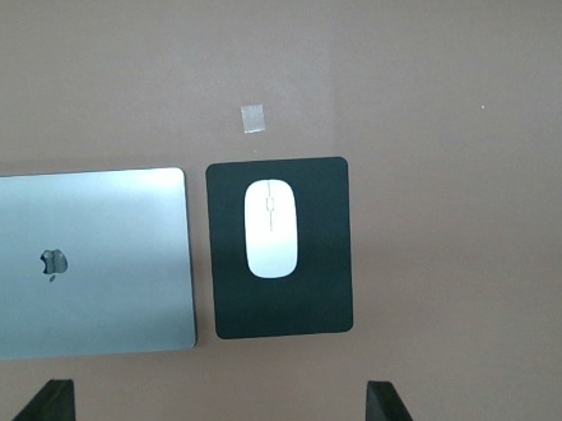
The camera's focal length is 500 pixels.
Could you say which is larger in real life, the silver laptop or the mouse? the silver laptop
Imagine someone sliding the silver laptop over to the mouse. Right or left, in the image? right
